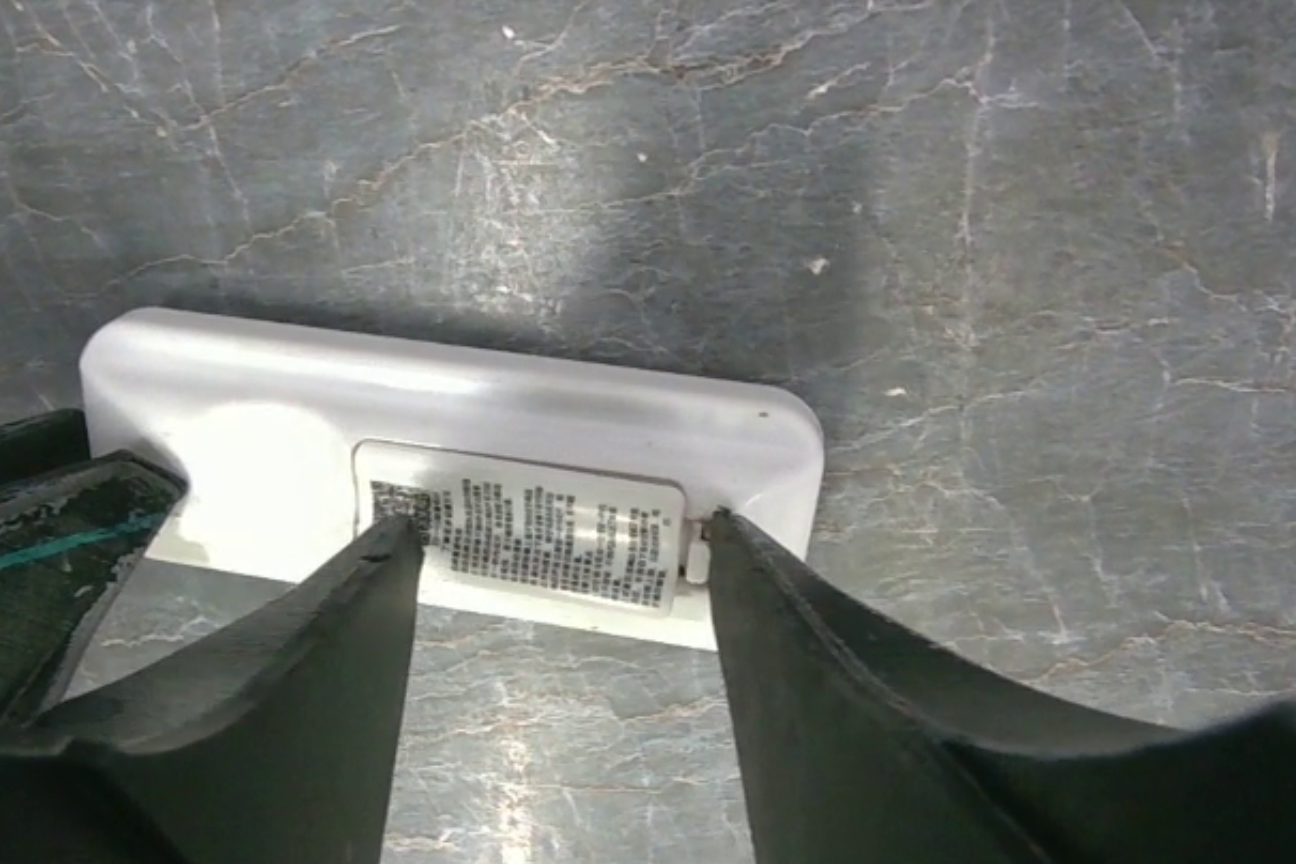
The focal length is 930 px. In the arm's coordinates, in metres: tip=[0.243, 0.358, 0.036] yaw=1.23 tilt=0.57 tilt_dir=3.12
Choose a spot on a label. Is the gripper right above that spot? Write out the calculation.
Label: at (535, 529)
Going straight down, the gripper lands at: (570, 522)
Error right in the picture ≈ -0.006 m
Error up in the picture ≈ -0.002 m
Picture right, in the arm's axes = (cos(yaw), sin(yaw)) = (cos(1.23), sin(1.23)) = (0.334, 0.942)
Picture up, in the arm's axes = (-sin(yaw), cos(yaw)) = (-0.942, 0.334)
Move = error right · picture right + error up · picture up = -0.006 · (0.334, 0.942) + (-0.002) · (-0.942, 0.334) = (0.000, -0.006) m
New position = tip + move = (0.243, 0.358) + (0.000, -0.006) = (0.243, 0.352) m
Distance to move = √(0.000² + (-0.006)²) = 0.006 m
Lined up (within 0.02 m)? 0.006 < 0.02, so yes
